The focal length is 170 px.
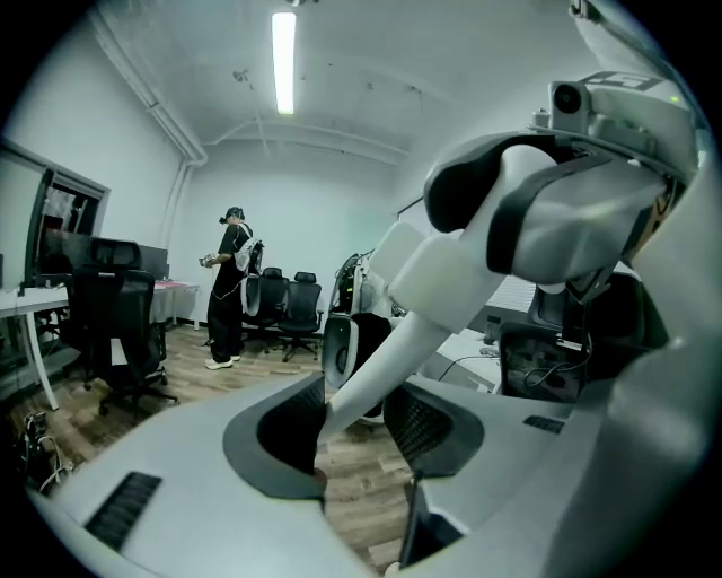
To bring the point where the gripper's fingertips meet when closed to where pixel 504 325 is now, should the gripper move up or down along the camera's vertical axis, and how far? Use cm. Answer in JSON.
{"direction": "down", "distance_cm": 6.5}

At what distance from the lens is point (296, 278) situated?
8.514 ft

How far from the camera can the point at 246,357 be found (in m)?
1.805

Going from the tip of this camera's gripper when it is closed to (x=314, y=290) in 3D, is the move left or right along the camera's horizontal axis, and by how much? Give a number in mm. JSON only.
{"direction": "left", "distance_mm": 705}

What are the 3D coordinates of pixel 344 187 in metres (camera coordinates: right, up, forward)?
(-0.250, 1.825, 2.766)

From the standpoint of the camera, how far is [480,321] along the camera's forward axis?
3.915 feet

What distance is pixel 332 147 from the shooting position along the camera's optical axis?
8.056ft

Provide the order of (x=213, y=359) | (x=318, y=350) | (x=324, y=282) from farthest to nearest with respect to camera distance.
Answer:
(x=324, y=282)
(x=318, y=350)
(x=213, y=359)

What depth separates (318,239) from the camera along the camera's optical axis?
2.719 metres

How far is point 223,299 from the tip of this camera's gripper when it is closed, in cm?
201.4

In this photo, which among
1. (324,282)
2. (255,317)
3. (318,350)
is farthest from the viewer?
(324,282)

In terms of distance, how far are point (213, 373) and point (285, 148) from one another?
358.4 cm

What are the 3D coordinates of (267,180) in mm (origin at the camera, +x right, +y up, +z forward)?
(-1544, 1879, 2406)

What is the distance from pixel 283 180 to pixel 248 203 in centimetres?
71.3

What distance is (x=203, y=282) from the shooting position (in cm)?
223.5

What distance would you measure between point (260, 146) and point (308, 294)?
2872mm

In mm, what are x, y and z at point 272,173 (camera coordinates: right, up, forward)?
(-1482, 2015, 2411)

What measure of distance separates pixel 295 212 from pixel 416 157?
2.199 m

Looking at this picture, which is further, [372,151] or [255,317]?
[372,151]

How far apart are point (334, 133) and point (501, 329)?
10.993 feet

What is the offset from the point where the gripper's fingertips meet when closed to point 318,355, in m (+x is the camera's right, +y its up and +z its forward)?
(-0.567, -0.856, 2.156)

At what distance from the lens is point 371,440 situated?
966mm

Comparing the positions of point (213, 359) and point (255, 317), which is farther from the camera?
point (255, 317)

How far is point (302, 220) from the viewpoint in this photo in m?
2.632

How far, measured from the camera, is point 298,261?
2.665m

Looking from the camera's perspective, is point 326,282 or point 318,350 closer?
point 318,350

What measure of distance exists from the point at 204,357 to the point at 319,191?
297.5 cm
